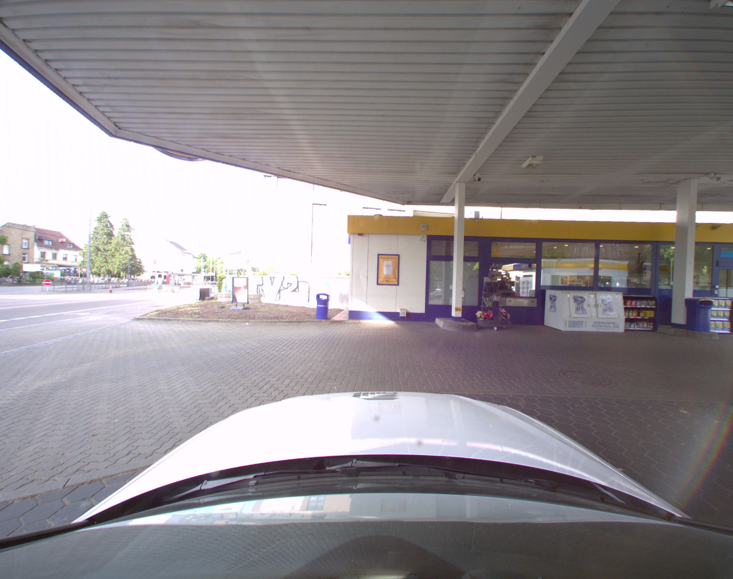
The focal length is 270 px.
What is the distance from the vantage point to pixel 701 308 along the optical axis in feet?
25.4

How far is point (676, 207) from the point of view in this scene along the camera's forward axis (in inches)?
332

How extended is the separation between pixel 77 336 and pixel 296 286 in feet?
31.1

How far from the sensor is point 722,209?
10.4 meters

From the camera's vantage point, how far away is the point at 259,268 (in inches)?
1462

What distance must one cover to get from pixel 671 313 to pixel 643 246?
2720 mm

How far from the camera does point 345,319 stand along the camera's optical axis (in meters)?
9.37

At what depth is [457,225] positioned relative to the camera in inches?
328

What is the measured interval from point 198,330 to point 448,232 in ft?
28.2

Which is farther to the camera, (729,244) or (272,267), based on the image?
(272,267)

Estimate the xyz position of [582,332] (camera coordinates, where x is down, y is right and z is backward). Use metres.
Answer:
(1.30, 6.24, -8.13)

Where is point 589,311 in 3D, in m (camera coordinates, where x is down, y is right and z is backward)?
(0.69, 6.52, -8.22)

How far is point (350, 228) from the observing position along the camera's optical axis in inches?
365

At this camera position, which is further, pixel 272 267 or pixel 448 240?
pixel 272 267

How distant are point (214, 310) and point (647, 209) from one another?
18.3m

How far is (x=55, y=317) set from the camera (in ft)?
39.9

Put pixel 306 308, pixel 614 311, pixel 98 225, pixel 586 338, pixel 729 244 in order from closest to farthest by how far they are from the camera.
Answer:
pixel 586 338 → pixel 614 311 → pixel 729 244 → pixel 306 308 → pixel 98 225

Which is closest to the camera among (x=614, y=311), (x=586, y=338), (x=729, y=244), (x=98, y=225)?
(x=586, y=338)

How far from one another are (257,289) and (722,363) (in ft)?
66.7

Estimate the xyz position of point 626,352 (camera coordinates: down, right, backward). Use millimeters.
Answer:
(1424, 5638, -6075)

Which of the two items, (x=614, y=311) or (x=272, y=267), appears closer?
(x=614, y=311)

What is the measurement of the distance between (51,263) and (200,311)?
8666 centimetres

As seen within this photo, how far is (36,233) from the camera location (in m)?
64.9
